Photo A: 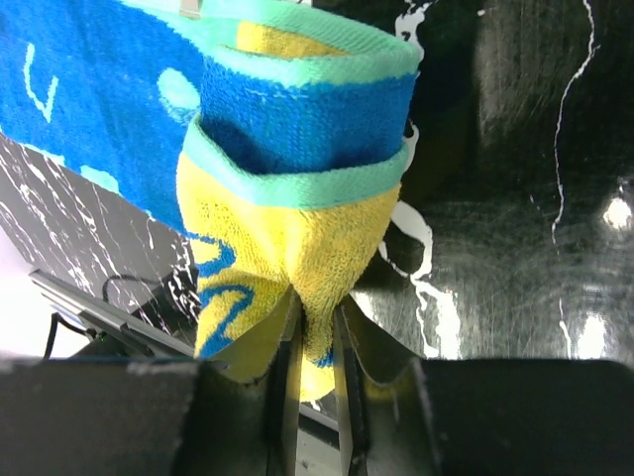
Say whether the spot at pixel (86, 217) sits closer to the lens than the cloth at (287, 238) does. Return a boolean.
false
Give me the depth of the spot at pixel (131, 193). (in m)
0.257 m
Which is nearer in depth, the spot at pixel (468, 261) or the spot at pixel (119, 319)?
the spot at pixel (468, 261)
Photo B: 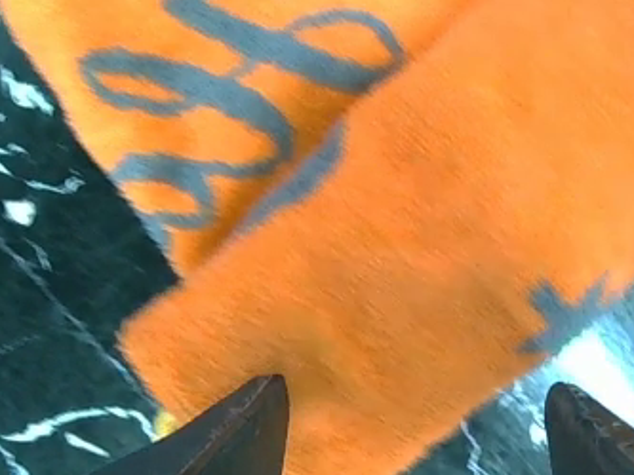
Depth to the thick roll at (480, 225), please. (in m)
0.151 m
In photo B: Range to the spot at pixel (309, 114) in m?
0.185 m
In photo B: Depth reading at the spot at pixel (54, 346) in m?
0.209 m
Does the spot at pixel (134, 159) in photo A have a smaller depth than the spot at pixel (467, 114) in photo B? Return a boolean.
false
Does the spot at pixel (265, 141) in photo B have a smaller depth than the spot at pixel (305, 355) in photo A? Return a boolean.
false
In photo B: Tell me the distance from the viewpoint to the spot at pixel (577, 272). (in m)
0.151 m
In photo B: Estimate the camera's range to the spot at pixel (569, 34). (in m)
0.153 m
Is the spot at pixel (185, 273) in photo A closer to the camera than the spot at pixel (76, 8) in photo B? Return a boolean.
false
